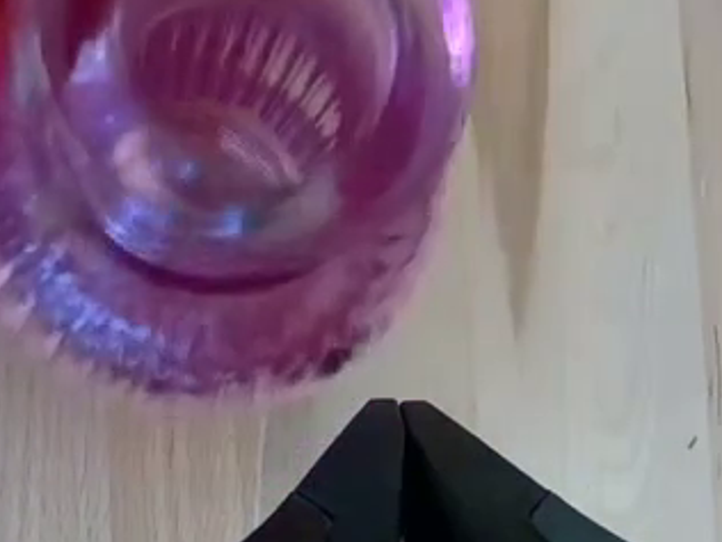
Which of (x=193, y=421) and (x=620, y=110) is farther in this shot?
(x=620, y=110)

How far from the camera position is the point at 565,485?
9.66 inches

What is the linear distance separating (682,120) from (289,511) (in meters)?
0.242

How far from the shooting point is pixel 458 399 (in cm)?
23.6

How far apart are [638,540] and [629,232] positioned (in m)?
0.106

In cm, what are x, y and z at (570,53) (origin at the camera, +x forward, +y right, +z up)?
(25.4, 7.0, 7.3)

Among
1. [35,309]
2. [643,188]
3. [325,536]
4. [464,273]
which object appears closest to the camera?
[325,536]

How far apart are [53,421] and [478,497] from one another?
0.116 m

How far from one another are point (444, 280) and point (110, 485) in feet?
0.395

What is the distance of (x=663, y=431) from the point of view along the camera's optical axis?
25.8 centimetres

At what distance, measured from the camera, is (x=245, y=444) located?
17.4cm

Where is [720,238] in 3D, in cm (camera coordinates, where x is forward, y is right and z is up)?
(26.8, 12.8, 1.1)

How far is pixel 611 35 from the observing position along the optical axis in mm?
259

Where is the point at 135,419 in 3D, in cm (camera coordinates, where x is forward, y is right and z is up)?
(16.4, -5.1, -3.4)

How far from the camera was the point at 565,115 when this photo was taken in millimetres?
252

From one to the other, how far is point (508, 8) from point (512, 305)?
0.098m

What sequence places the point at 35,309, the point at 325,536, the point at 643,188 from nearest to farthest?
the point at 325,536, the point at 35,309, the point at 643,188

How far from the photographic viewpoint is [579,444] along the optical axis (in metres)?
0.248

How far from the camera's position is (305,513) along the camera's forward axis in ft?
0.225

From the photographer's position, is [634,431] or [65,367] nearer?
[65,367]

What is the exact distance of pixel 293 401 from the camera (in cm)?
19.0

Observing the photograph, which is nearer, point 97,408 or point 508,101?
point 97,408

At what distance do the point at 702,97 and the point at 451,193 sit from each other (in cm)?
10.4
